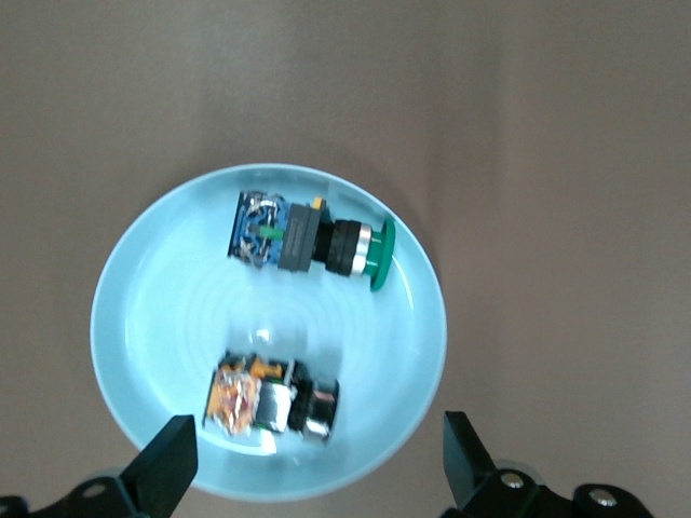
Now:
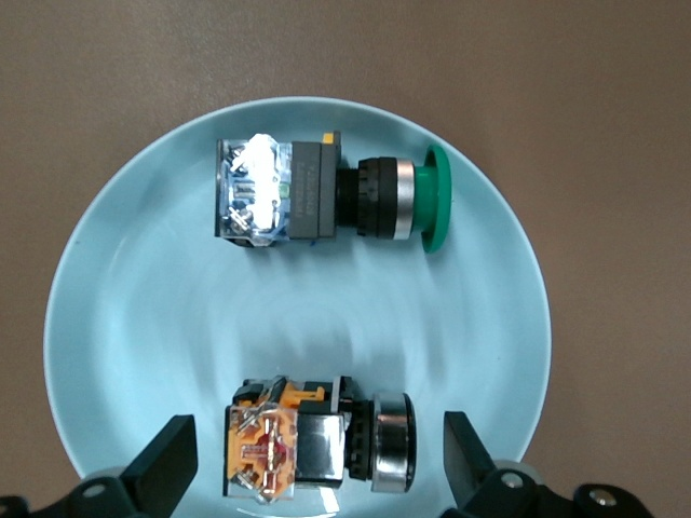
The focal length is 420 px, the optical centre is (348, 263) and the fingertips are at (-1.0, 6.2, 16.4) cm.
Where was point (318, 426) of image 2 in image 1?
[272, 392]
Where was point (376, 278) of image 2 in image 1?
[333, 298]
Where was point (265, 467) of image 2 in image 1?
[232, 412]
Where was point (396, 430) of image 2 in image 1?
[325, 403]
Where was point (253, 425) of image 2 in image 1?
[229, 384]
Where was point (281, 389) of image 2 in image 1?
[252, 362]
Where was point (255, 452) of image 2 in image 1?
[227, 402]
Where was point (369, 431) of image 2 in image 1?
[307, 401]
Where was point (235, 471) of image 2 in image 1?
[212, 411]
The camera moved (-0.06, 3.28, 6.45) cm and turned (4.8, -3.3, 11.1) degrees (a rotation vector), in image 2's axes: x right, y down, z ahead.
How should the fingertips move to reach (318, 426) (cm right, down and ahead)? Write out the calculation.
Match in image 1: (272, 392)
Lens distortion: small
With the camera's turn undone = (272, 392) rotated by (-4.8, 3.3, -11.1) degrees = (325, 441)
Disparity in y = 441 - 426 = 15 px
Pixels from centre = 441 - 263 = 178 px
Depth = (focal length · move down - pixels from centre · move ahead) / disparity = (420 · 3.28 - 178 · 6.45) / 15 = (1377.6 - 1148.1) / 15 = 229.5 / 15 = 15.3 cm
Right of the camera = (x - centre x) · depth / focal length = (318 - 348) · 15.3 / 420 = -1.1 cm
Down from the camera = (y - centre y) · depth / focal length = (426 - 263) · 15.3 / 420 = 5.9 cm
From the fingertips = (right, down, depth) - fingertips = (-1.1, 5.9, 15.3) - (-1.0, 6.2, 16.4) = (-0.1, -0.3, -1.1) cm
Is that point where the fingertips would close? yes
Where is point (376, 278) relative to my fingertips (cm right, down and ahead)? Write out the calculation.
Match in image 1: (333, 298)
Lens distortion: small
With the camera's turn undone = (333, 298) rotated by (-4.8, 3.3, -11.1) degrees = (368, 333)
Disparity in y = 333 - 278 = 55 px
Pixels from centre = 333 - 263 = 70 px
Depth = (focal length · move down - pixels from centre · move ahead) / disparity = (420 · 3.28 - 70 · 6.45) / 55 = (1377.6 - 451.5) / 55 = 926.1 / 55 = 16.8 cm
Right of the camera = (x - centre x) · depth / focal length = (376 - 348) · 16.8 / 420 = 1.1 cm
Down from the camera = (y - centre y) · depth / focal length = (278 - 263) · 16.8 / 420 = 0.6 cm
From the fingertips = (right, down, depth) - fingertips = (1.1, 0.6, 16.8) - (-1.0, 6.2, 16.4) = (2.1, -5.6, 0.4) cm
Is that point where the fingertips would close? no
